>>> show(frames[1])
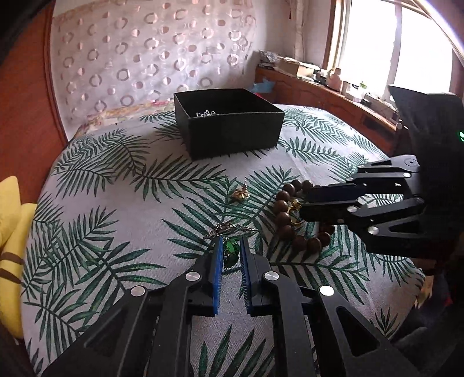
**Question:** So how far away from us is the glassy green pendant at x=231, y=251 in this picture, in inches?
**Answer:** 5.0

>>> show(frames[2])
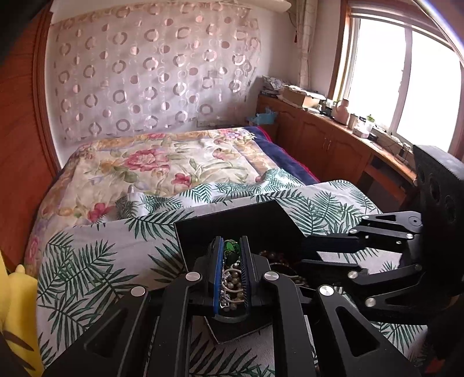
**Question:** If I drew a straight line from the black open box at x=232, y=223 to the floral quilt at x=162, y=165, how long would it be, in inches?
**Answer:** 30.5

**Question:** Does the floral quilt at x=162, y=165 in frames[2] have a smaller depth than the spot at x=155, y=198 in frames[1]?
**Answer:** No.

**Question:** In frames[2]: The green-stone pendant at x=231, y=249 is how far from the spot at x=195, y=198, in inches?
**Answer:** 20.6

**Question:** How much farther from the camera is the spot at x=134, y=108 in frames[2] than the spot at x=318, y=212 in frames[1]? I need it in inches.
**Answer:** 52.3

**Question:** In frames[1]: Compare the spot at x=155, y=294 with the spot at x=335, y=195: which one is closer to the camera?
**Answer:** spot at x=155, y=294

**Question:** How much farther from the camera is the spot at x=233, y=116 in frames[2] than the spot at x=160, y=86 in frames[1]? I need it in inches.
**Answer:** 15.2

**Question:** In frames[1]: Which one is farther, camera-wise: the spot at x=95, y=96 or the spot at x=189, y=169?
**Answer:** spot at x=95, y=96

